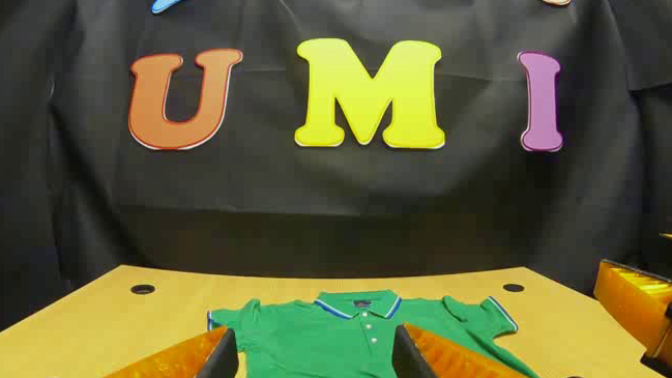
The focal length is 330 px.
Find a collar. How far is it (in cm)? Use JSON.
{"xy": [339, 303], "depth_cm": 59.3}
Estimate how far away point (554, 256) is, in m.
0.70
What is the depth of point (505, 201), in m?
0.72
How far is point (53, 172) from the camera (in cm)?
67.2
